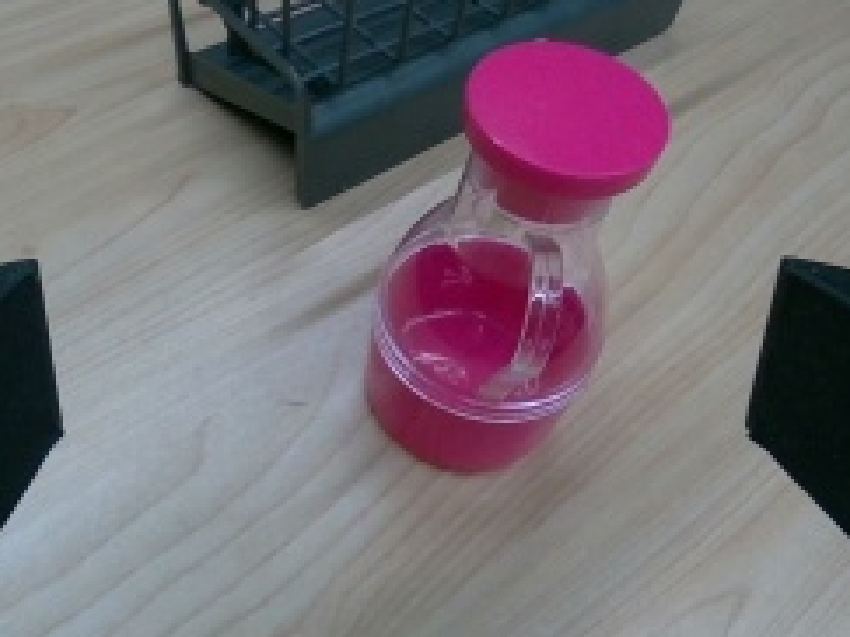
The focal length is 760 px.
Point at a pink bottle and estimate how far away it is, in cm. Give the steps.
Location: (487, 309)
Edges: (414, 224), (603, 287)
Apparent size = sqrt((603 - 414)**2 + (287 - 224)**2) = 199 px
Physical size ~ 5.1 cm
Depth = focal length * physical size / apparent size = 760 * 5.1 / 199 = 19.5 cm
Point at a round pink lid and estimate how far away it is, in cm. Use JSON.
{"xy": [568, 113], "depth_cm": 15.7}
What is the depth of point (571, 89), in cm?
16.2
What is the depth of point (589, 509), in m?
0.229
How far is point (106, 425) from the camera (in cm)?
23.6
